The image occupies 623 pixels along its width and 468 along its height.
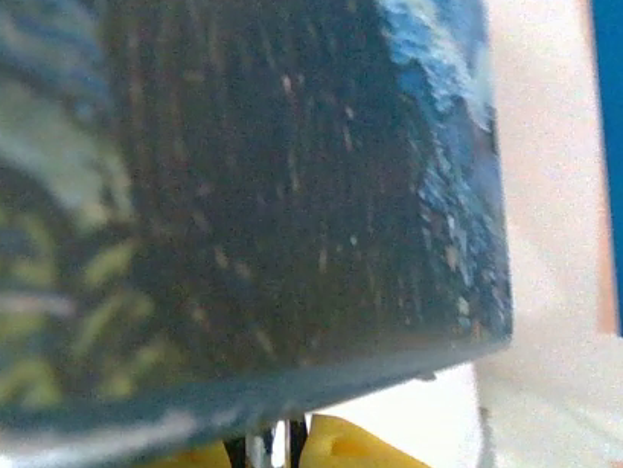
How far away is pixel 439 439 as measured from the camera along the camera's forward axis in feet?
1.38

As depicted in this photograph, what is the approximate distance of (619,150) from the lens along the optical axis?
55.7 cm

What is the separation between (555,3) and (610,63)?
0.07 m

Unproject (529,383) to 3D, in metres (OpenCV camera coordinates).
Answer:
(0.221, 0.152, 0.630)

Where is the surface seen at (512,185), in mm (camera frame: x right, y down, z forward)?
(191, -47, 593)

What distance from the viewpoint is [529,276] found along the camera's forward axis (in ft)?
1.99

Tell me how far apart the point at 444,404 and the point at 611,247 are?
0.823 ft

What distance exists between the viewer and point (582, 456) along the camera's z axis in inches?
24.72

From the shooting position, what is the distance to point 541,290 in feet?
1.99

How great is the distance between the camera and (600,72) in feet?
1.80

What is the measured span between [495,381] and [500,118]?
0.27m

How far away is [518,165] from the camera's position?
58.7 centimetres

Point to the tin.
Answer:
(229, 128)

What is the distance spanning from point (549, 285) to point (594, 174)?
0.371 feet

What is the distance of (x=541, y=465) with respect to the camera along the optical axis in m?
0.64
